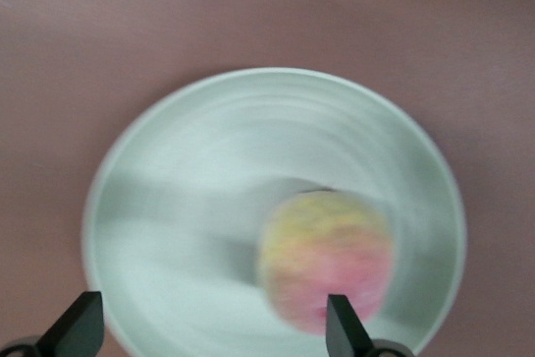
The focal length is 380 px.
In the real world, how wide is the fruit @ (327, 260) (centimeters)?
About 7.9 centimeters.
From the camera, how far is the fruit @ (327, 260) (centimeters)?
About 21.5 centimeters.
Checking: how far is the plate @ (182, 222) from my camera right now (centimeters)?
About 24.3 centimeters.
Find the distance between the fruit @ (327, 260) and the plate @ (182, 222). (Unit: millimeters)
About 93 millimeters.
